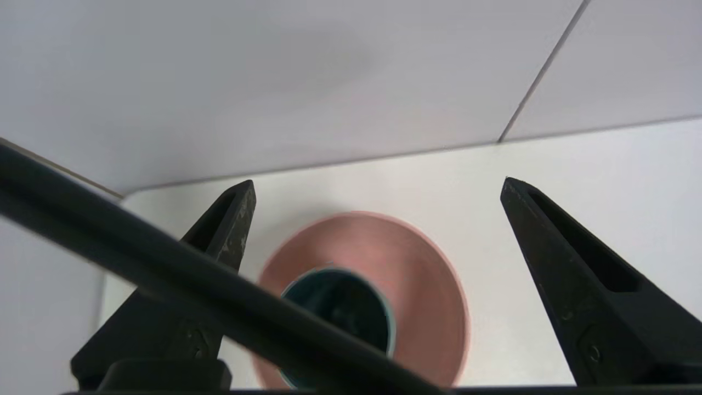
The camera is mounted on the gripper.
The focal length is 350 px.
What's nearer the camera in this picture, the spot at (20,261) or the bowl at (428,297)?
A. the bowl at (428,297)
B. the spot at (20,261)
A
Depth estimate for the spot at (168,67), please.
A. 10.3cm
B. 4.9cm
C. 21.8cm
D. 45.9cm
C
What's the distance to the spot at (313,213) from the camera position?
A. 34.9cm
B. 72.6cm
A
Work out which of the spot at (305,92) and the spot at (662,236) is closer to the camera.
A. the spot at (305,92)
B. the spot at (662,236)
A
